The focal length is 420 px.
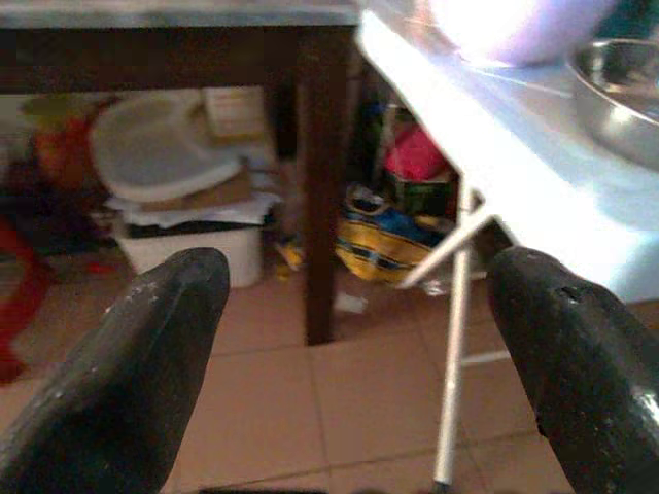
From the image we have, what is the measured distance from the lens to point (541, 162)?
22.0cm

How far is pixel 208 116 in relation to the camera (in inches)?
42.16

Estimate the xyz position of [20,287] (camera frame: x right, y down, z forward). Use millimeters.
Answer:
(-626, 85, 843)

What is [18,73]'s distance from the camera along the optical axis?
0.461 meters

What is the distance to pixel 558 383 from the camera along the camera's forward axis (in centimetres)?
7.2

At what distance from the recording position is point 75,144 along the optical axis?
0.972m

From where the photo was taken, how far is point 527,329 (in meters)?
0.083

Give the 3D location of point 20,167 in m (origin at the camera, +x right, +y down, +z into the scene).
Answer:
(-0.727, -0.182, 0.980)

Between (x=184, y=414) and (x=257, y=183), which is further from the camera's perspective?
(x=257, y=183)

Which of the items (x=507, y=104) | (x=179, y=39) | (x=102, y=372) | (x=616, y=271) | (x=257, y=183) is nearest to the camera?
(x=102, y=372)

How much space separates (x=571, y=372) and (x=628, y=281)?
141 millimetres

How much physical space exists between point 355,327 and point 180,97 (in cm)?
74.7

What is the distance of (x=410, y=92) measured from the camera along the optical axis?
36.9cm

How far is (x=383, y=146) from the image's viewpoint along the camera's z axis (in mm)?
1049

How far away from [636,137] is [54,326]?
1.084m

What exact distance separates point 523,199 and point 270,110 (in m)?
0.899

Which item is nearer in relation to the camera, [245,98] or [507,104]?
[507,104]

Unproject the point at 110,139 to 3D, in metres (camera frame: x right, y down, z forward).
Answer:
(-0.520, -0.249, 0.988)

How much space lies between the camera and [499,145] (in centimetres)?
24.7

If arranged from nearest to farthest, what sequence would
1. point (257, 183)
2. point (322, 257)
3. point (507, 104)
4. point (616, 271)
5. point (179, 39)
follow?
point (616, 271), point (507, 104), point (179, 39), point (322, 257), point (257, 183)

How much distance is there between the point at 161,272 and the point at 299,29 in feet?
1.574

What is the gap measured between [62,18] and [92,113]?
2.264ft

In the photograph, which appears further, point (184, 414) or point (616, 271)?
point (616, 271)
